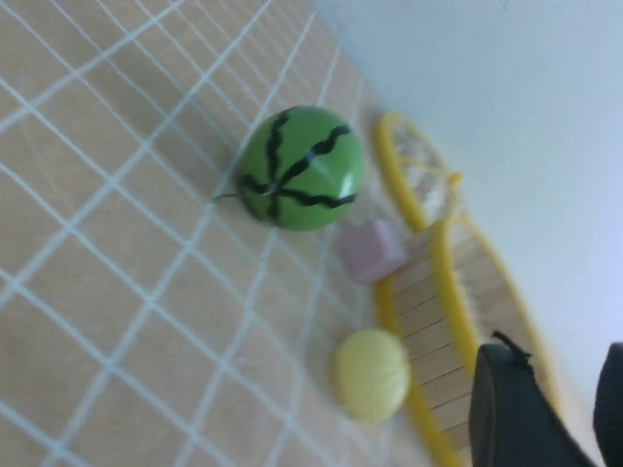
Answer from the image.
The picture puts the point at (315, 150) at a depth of 327mm.
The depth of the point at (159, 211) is 291mm.
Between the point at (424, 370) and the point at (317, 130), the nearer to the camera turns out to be the point at (317, 130).
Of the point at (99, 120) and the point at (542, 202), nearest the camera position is the point at (99, 120).
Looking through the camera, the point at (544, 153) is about 750mm away.
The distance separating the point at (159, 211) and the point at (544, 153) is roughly 601mm.
